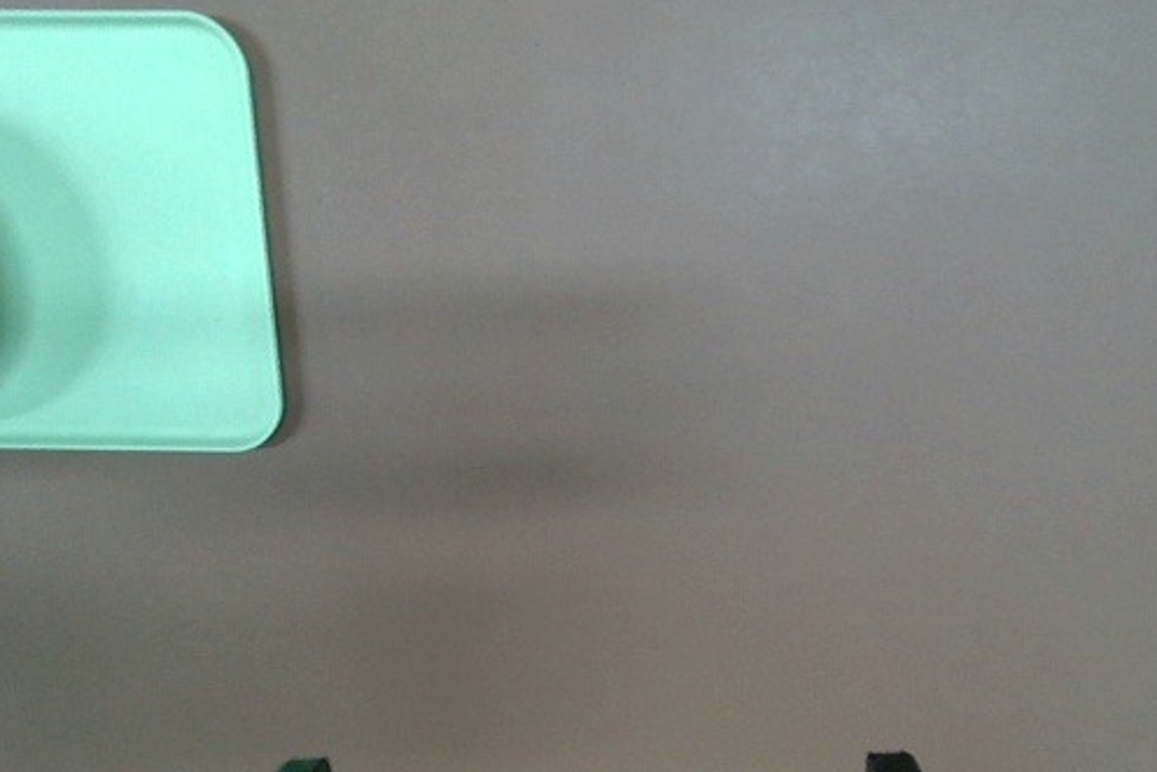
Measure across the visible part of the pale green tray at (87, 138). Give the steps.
Physical size ≈ 27.1 cm
Edges: (95, 12), (95, 446)
Size in the image = 446 − 12 = 434 px
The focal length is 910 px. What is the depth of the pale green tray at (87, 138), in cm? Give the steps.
Distance from the camera = focal length × physical size / size in the image = 910 × 27.1 / 434 = 56.8 cm
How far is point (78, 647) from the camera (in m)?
0.65
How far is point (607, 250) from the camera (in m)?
0.55
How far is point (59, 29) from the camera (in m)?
0.53
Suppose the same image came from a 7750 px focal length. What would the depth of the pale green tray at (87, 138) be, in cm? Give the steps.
Distance from the camera = focal length × physical size / size in the image = 7750 × 27.1 / 434 = 483.9 cm
